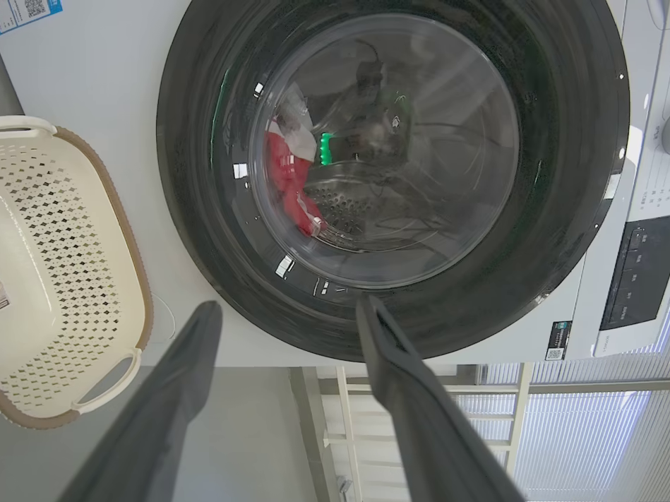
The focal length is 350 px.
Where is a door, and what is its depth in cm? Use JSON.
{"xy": [201, 177], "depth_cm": 39.1}
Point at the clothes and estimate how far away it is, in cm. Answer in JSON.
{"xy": [284, 177], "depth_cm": 46.8}
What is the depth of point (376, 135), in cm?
42.5
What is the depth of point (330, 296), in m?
0.428
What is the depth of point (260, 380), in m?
1.199
